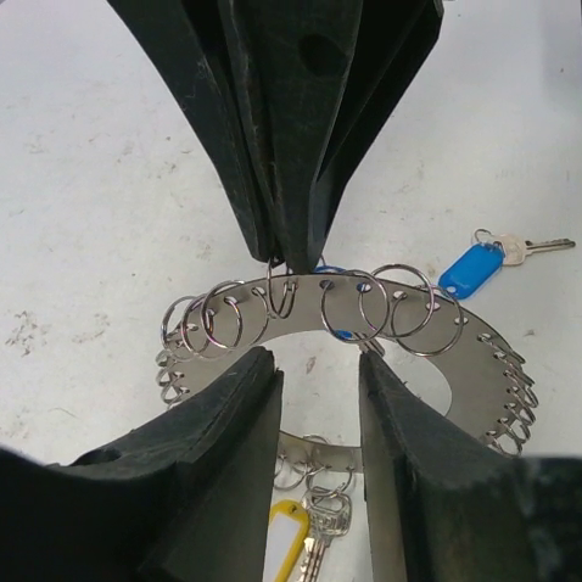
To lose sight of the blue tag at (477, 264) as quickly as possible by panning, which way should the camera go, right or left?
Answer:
Left.
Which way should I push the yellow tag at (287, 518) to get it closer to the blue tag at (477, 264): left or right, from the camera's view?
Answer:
Right.
